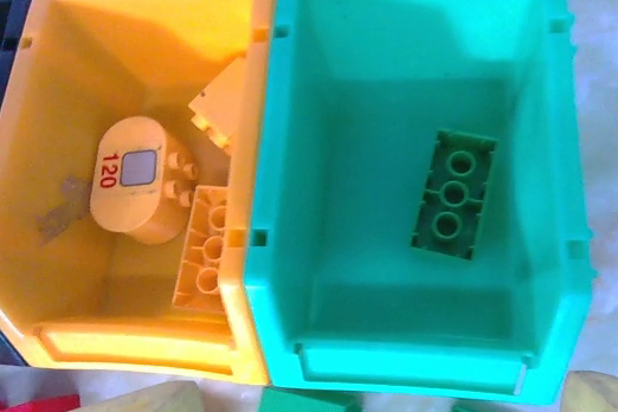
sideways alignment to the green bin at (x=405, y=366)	0.5 in right
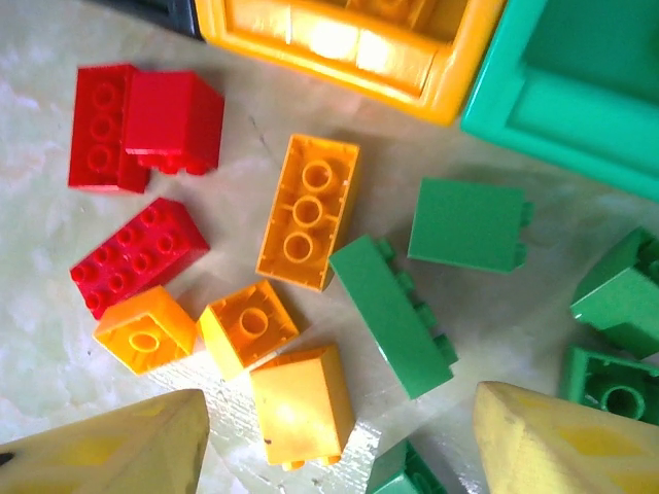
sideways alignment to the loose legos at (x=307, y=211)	0.5 in left
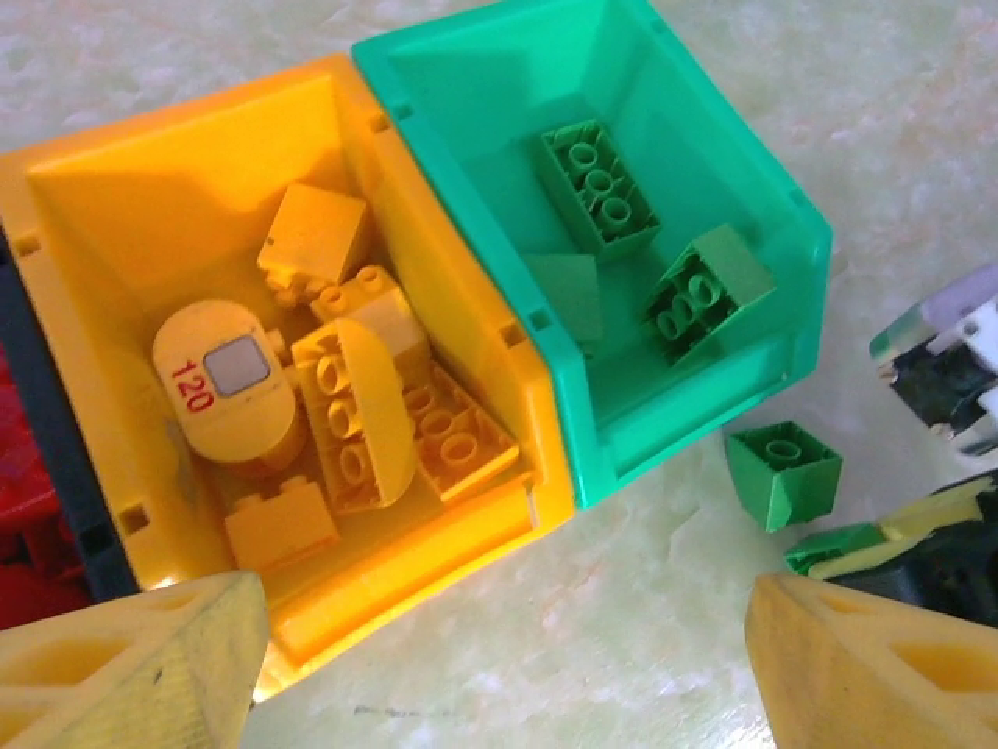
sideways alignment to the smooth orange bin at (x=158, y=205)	5.0 in left
